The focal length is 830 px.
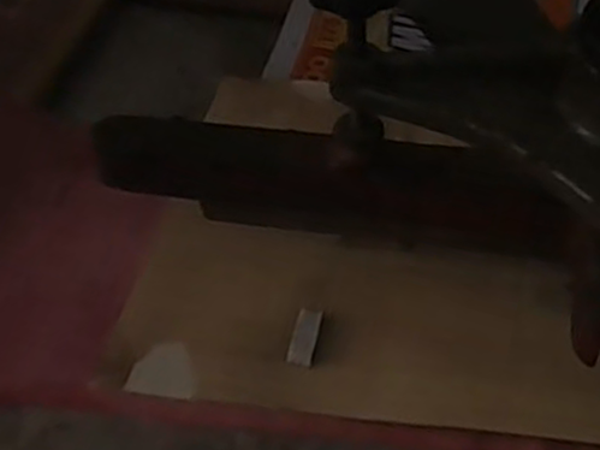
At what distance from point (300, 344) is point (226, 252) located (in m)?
0.076

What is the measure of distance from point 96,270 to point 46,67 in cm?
17.4

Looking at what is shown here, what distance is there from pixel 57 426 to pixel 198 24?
1.051 ft

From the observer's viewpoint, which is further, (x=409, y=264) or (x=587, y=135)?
(x=409, y=264)

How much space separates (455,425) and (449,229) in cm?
11.4

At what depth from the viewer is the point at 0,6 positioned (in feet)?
2.013

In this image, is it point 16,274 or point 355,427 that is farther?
point 16,274

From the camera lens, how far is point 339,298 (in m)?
0.455

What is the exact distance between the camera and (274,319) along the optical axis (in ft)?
1.467

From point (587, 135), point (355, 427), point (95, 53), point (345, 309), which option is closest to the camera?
point (587, 135)

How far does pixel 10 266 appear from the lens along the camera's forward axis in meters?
0.479

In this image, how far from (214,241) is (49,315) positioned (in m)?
0.088

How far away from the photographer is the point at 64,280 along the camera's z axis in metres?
0.471

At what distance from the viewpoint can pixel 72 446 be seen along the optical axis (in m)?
0.415

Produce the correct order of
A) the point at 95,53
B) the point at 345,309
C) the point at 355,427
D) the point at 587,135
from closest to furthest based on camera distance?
the point at 587,135
the point at 355,427
the point at 345,309
the point at 95,53

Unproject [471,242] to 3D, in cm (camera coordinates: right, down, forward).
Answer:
(9.7, 1.0, 46.6)

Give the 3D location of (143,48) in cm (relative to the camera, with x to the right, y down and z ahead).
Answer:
(-11.0, -12.7, 61.1)

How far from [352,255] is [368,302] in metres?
0.032

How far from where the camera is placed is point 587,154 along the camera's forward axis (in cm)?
31.4

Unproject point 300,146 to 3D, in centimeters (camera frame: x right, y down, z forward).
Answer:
(0.1, -4.3, 45.8)

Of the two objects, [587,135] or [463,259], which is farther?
[463,259]

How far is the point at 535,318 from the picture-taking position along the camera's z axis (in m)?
0.428

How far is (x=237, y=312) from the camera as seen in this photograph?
452 mm
